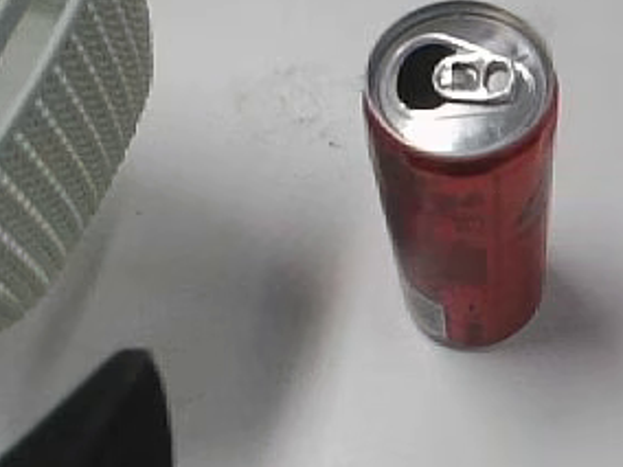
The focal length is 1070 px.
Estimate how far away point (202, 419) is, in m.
0.395
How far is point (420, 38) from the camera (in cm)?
30.0
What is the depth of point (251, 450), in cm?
38.7
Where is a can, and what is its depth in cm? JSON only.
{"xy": [463, 84], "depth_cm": 29.3}
